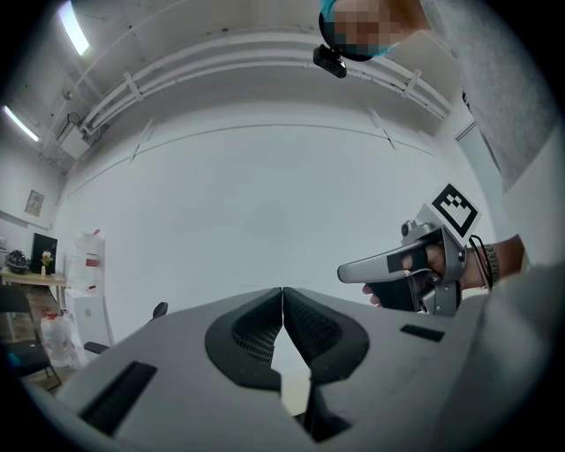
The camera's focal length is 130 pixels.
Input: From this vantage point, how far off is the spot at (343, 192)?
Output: Approx. 73.4 cm.
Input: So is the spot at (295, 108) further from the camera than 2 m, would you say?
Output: No.
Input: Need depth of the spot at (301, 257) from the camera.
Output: Approx. 63.1 cm.
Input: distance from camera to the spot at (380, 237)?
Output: Approx. 66.5 cm.
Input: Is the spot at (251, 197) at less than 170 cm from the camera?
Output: Yes.
